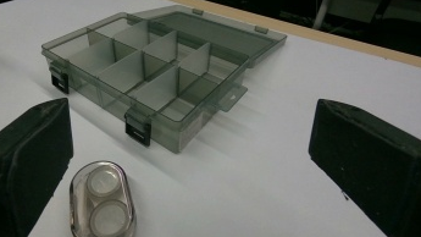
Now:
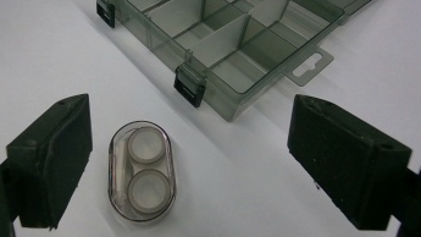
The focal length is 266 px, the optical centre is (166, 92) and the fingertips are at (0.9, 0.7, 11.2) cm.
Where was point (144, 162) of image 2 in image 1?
[103, 195]
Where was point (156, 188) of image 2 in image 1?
[116, 216]
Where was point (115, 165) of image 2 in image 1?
[76, 204]
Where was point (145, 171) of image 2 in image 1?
[105, 202]
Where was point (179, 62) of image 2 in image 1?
[127, 109]
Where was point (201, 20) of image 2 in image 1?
[144, 79]
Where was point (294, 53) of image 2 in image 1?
[215, 88]
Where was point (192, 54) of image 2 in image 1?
[136, 99]
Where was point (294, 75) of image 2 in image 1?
[220, 104]
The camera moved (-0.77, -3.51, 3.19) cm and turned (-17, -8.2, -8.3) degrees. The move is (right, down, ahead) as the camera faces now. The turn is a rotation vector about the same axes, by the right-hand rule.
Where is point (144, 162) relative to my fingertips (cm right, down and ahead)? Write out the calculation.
In image 1: (103, 195)
Lens distortion: small
With the camera's turn undone = (103, 195) rotated by (17, 8.2, 8.3) degrees = (137, 104)
Disparity in y = 104 - 162 = -58 px
Pixels from centre = 104 - 92 = 12 px
Depth = (focal length * move down - pixels from centre * move ahead) / disparity = (266 * (-3.51) - 12 * 3.19) / (-58) = (-933.66 - 38.28) / (-58) = -971.94 / (-58) = 16.8 cm
Right of the camera = (x - centre x) * depth / focal length = (144 - 166) * 16.8 / 266 = -1.4 cm
Down from the camera = (y - centre y) * depth / focal length = (162 - 92) * 16.8 / 266 = 4.4 cm
Offset = (right, down, depth) - fingertips = (-1.4, 4.4, 16.8) - (0.9, 0.7, 11.2) = (-2.3, 3.7, 5.6) cm
Between the fingers? no
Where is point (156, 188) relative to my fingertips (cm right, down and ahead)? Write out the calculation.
In image 1: (116, 216)
Lens distortion: small
With the camera's turn undone = (116, 216) rotated by (17, 8.2, 8.3) degrees = (147, 123)
Disparity in y = 123 - 188 = -65 px
Pixels from centre = 123 - 92 = 31 px
Depth = (focal length * move down - pixels from centre * move ahead) / disparity = (266 * (-3.51) - 31 * 3.19) / (-65) = (-933.66 - 98.89) / (-65) = -1032.55 / (-65) = 15.9 cm
Right of the camera = (x - centre x) * depth / focal length = (156 - 166) * 15.9 / 266 = -0.6 cm
Down from the camera = (y - centre y) * depth / focal length = (188 - 92) * 15.9 / 266 = 5.7 cm
Offset = (right, down, depth) - fingertips = (-0.6, 5.7, 15.9) - (0.9, 0.7, 11.2) = (-1.5, 5.0, 4.7) cm
Between the fingers? no
